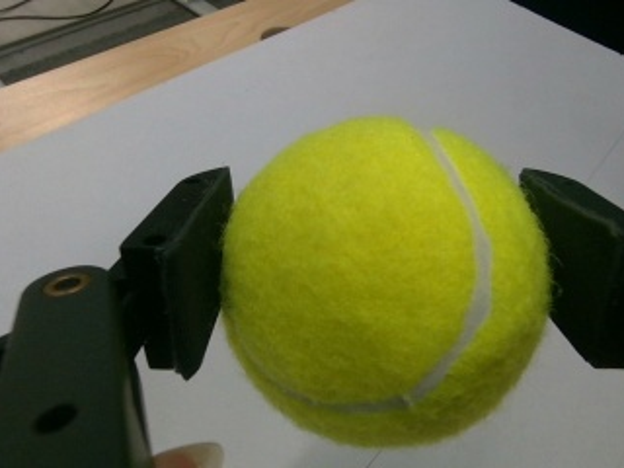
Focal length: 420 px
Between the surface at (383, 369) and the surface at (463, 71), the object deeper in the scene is the surface at (463, 71).
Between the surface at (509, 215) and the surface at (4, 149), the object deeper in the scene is the surface at (4, 149).
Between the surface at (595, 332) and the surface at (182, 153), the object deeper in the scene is the surface at (182, 153).
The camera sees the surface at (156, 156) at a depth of 30.5 cm.
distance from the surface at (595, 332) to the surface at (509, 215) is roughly 2.9 cm
